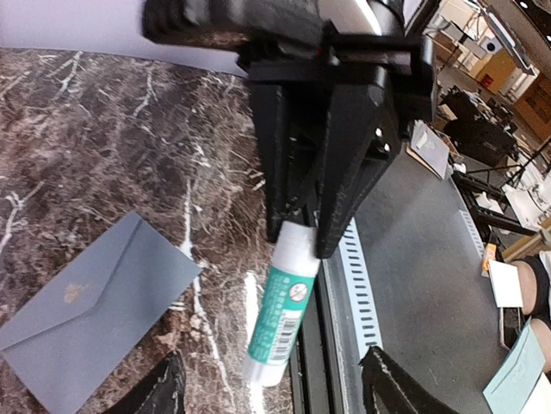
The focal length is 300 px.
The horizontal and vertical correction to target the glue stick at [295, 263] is 0.010 m right and 0.008 m up.
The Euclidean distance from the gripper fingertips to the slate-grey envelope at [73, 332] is 0.232 m.
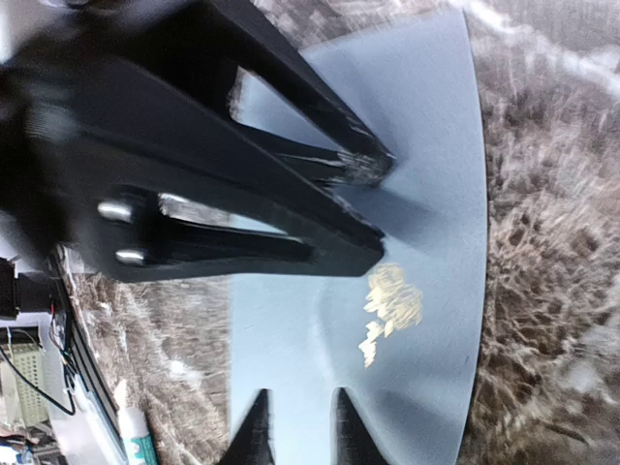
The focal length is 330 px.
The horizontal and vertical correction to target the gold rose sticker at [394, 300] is 0.030 m right and 0.022 m up.
